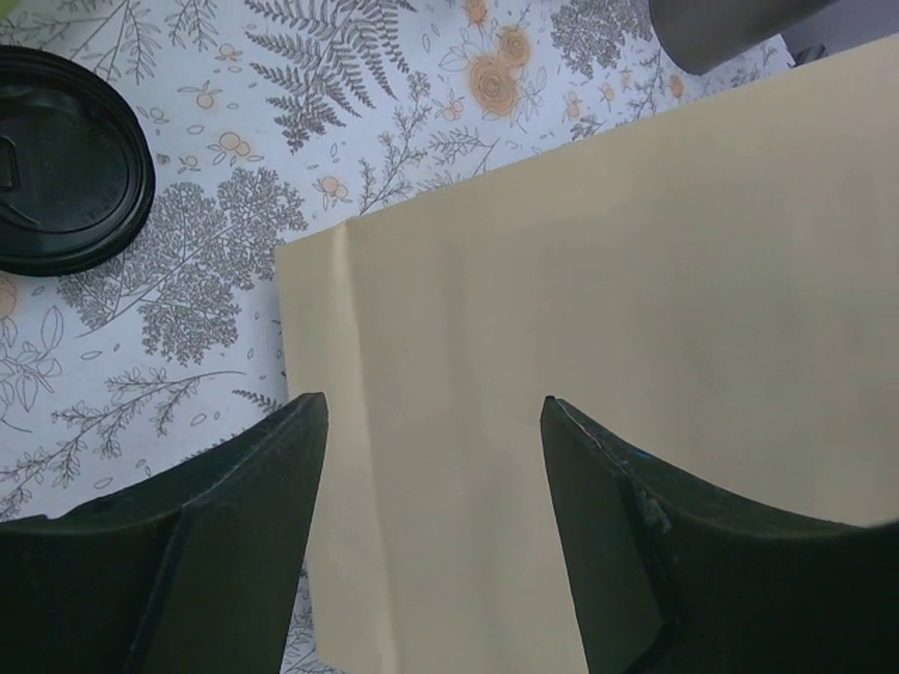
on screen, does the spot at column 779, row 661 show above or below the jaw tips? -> below
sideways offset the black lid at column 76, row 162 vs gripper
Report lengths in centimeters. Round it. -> left by 16 centimeters
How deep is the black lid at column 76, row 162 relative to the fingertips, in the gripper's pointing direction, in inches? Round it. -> 5 inches
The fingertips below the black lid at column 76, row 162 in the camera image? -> yes
